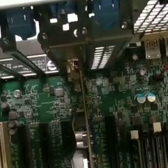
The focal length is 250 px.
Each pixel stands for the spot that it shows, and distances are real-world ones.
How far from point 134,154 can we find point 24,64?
13.2 centimetres

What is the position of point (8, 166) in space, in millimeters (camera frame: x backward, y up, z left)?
(-221, -75, 69)

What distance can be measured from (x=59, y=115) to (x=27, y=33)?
0.409 feet

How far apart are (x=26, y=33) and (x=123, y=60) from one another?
13.4cm

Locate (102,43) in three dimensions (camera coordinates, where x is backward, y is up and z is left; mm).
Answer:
(-136, 21, -10)

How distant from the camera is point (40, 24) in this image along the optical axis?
0.409 ft

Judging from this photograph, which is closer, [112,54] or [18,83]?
[112,54]

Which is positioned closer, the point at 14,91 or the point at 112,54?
the point at 112,54

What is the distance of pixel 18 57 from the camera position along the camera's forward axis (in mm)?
151

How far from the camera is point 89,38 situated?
0.130m

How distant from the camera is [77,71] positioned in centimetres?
16.7

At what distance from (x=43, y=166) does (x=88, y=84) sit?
0.088 meters

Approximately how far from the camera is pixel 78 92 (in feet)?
0.778

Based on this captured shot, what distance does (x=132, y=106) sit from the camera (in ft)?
0.775

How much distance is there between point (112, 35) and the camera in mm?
131

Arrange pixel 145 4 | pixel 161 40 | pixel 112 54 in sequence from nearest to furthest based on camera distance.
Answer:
pixel 145 4 → pixel 112 54 → pixel 161 40

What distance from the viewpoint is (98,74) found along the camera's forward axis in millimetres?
239
